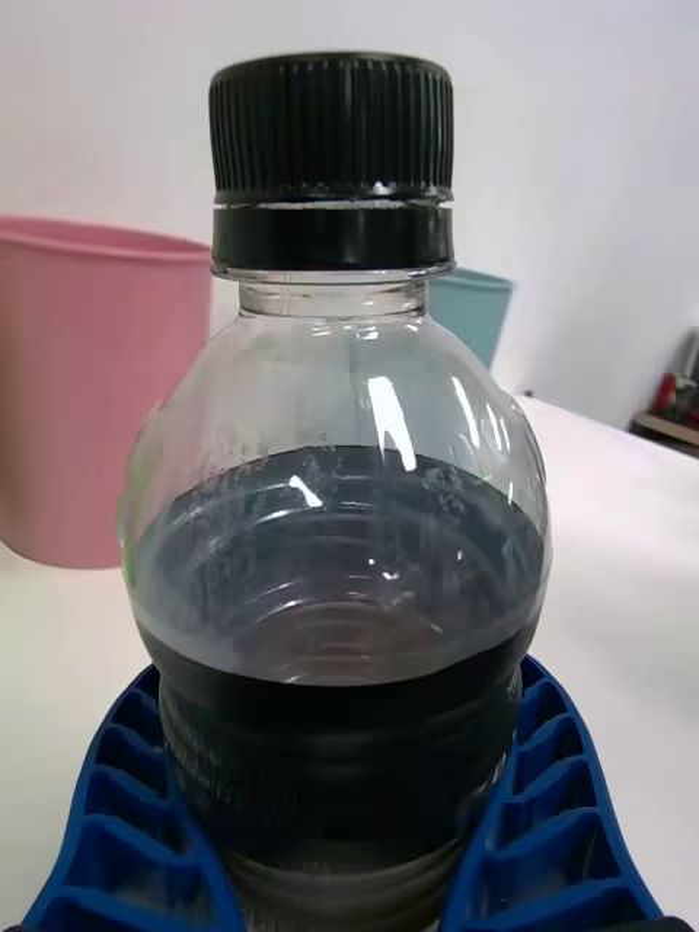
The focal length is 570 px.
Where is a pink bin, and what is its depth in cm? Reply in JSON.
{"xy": [80, 393], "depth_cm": 36.0}
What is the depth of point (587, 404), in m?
1.259
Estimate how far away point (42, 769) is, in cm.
27.2
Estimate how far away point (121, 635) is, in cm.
36.0
